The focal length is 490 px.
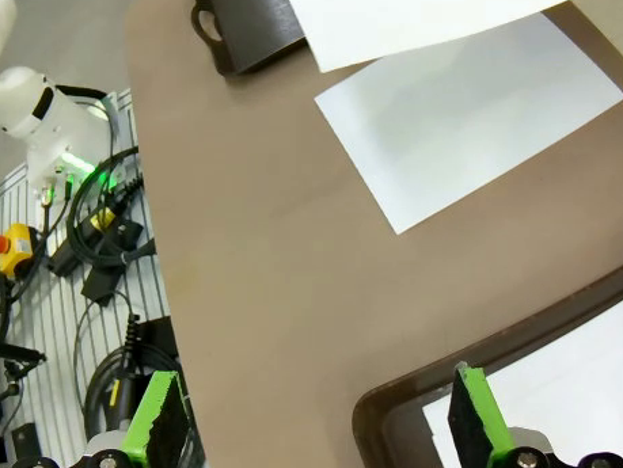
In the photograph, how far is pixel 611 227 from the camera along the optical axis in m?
0.404

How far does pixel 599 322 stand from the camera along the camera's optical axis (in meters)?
0.377

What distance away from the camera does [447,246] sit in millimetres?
457

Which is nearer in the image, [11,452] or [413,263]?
[413,263]

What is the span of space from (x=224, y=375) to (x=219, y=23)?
509 millimetres

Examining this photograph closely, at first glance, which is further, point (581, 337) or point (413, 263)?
point (413, 263)

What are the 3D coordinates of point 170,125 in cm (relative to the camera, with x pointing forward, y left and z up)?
(64.9, 19.5, 15.0)

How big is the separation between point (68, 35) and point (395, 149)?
2914 mm

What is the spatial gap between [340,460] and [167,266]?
0.977ft

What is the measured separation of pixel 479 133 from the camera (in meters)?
0.486

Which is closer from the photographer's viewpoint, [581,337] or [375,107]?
[581,337]

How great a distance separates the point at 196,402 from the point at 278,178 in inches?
10.38

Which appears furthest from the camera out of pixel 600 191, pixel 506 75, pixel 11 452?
pixel 11 452

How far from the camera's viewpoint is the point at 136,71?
0.729 m

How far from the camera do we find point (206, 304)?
52.6 centimetres

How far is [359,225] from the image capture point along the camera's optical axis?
497 millimetres

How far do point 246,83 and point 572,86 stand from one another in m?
0.406

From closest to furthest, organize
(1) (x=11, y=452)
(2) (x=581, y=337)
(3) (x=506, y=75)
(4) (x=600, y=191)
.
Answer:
(2) (x=581, y=337) < (4) (x=600, y=191) < (3) (x=506, y=75) < (1) (x=11, y=452)

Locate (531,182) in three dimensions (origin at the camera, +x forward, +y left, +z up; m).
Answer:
(0.448, -0.216, 0.051)

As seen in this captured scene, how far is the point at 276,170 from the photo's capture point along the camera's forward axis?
21.95 inches

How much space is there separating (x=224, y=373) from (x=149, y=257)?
1.091 feet

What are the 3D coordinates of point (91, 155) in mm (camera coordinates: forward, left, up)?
(835, 405, 145)

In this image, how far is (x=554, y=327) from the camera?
38.7 centimetres
